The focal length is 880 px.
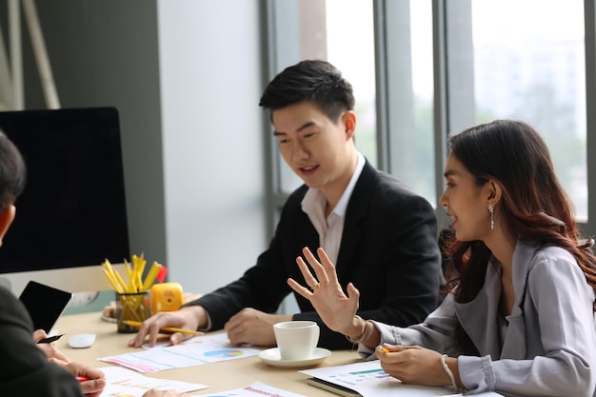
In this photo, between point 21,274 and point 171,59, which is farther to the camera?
point 171,59

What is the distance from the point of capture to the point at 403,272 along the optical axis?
7.33ft

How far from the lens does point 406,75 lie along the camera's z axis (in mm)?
3336

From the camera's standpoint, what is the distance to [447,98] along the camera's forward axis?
310cm

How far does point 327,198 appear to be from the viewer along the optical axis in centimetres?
256

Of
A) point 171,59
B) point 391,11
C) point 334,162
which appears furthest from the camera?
point 171,59

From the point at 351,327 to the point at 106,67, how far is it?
9.48 feet

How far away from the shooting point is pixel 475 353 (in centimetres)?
197

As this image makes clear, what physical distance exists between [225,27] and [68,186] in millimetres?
1716

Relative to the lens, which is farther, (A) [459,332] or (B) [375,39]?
(B) [375,39]

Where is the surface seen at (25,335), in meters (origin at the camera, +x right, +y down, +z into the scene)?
(-0.36, 0.18, 1.16)

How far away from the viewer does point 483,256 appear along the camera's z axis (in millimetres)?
1977

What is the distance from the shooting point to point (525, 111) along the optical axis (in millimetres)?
2863

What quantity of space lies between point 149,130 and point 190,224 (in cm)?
47

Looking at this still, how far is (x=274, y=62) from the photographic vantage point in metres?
4.12

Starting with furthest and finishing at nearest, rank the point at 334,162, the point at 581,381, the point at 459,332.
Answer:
1. the point at 334,162
2. the point at 459,332
3. the point at 581,381

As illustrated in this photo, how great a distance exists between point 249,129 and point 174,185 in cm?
45

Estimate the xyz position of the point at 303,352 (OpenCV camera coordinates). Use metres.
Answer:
(0.01, 0.34, 1.96)

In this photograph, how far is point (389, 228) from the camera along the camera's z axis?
7.61 ft

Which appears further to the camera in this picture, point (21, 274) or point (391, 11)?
point (391, 11)

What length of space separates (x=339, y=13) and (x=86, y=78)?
1.65 meters

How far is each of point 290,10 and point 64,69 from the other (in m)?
1.57

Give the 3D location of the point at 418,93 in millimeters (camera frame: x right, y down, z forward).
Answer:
(447, -389, 3283)
